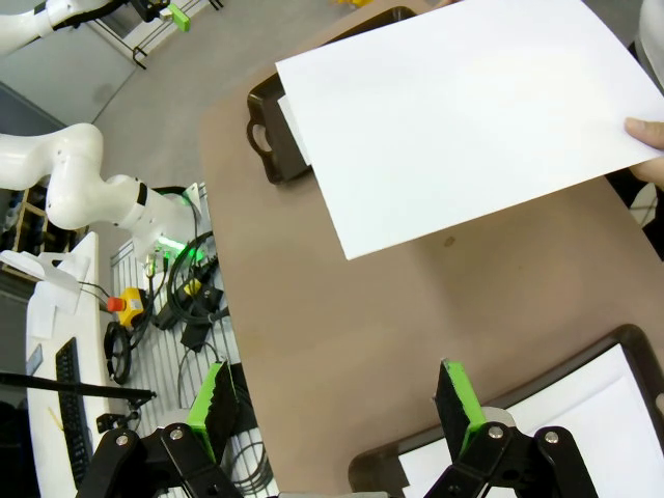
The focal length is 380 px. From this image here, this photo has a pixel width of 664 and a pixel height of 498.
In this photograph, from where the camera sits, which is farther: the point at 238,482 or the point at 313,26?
the point at 313,26

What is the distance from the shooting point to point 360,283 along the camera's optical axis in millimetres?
515

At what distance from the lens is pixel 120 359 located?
867 millimetres

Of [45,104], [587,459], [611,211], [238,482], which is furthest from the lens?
[45,104]

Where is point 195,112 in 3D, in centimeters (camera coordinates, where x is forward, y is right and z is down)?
(241.9, -99.2, -103.4)

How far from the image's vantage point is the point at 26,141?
0.545 meters

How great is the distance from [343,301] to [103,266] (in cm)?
95.4

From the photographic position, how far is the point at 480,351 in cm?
41.7

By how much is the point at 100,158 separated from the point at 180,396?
558 mm

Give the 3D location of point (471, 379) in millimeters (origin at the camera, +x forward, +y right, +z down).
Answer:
(410, 163, 145)

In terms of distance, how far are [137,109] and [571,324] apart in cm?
363.0

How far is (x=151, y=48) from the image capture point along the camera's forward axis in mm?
3326

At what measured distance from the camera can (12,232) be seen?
2211 mm

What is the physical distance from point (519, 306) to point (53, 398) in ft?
4.230

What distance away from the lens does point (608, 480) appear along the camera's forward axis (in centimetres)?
28.6

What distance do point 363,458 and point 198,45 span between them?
11.403 ft

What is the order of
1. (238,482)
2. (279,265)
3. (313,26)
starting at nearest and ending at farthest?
(279,265) < (238,482) < (313,26)

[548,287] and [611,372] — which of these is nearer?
[611,372]

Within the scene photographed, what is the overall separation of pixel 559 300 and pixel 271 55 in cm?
245.4

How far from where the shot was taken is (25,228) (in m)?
2.392

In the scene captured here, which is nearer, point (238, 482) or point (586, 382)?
point (586, 382)

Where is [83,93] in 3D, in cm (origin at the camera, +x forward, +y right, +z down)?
(329.3, -285.5, -185.9)

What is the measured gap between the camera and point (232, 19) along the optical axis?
2750mm
